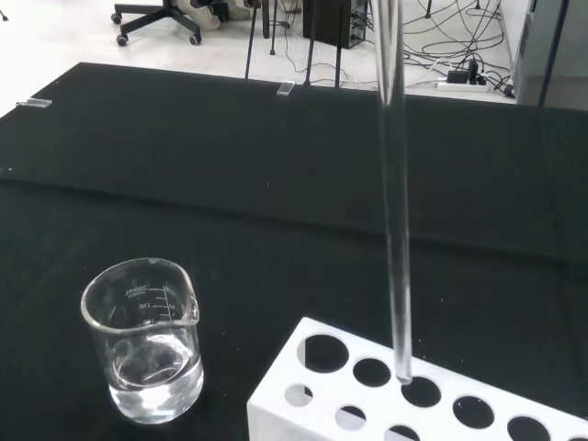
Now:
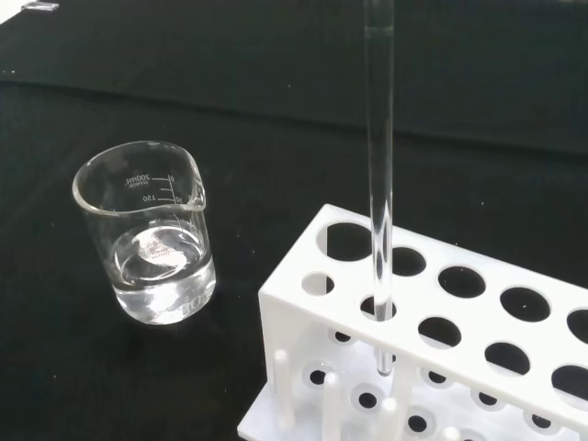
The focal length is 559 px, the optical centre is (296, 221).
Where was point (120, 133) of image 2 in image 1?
[113, 232]
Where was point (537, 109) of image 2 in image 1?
[489, 209]
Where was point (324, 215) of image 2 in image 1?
[303, 328]
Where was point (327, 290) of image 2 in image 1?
[306, 400]
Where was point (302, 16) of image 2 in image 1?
[280, 116]
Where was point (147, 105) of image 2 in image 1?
[138, 203]
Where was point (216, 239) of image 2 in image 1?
[203, 337]
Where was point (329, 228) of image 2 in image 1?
[307, 339]
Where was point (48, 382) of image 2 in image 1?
out of view
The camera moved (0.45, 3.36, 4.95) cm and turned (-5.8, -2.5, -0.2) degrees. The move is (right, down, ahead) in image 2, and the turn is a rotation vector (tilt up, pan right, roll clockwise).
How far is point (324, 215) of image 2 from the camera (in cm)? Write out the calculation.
Match in image 1: (303, 328)
Lens distortion: small
With the camera's turn undone = (303, 328) rotated by (5.8, 2.5, 0.2) degrees = (327, 270)
Disparity in y = 270 - 215 = 55 px
Pixels from centre = 270 - 221 = 49 px
Depth = (focal length * move down - pixels from centre * move ahead) / disparity = (559 * 3.36 - 49 * 4.95) / 55 = (1878.24 - 242.55) / 55 = 1635.69 / 55 = 29.7 cm
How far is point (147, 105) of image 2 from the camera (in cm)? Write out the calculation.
Match in image 1: (138, 203)
Lens distortion: small
With the camera's turn undone = (138, 203) rotated by (5.8, 2.5, 0.2) degrees = (163, 146)
Disparity in y = 146 - 105 = 41 px
Pixels from centre = 146 - 221 = -75 px
Depth = (focal length * move down - pixels from centre * move ahead) / disparity = (559 * 3.36 - (-75) * 4.95) / 41 = (1878.24 - (-371.25)) / 41 = 2249.49 / 41 = 54.9 cm
